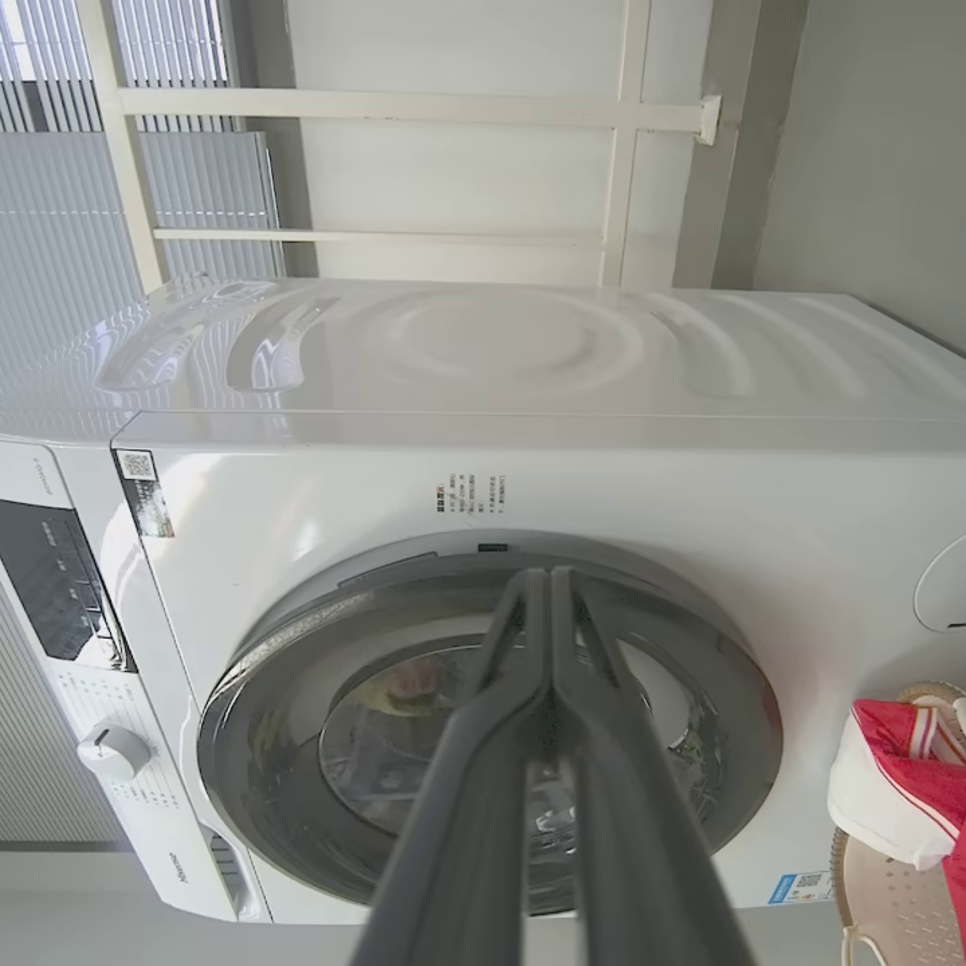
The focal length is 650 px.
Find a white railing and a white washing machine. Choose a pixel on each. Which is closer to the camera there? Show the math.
White railing: at (628, 116), depth ≈ 99.3 cm
White washing machine: at (270, 478), depth ≈ 40.9 cm
Depths: 40.9 < 99.3
Answer: white washing machine
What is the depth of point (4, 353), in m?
1.111
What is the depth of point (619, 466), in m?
0.418
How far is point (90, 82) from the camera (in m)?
0.939
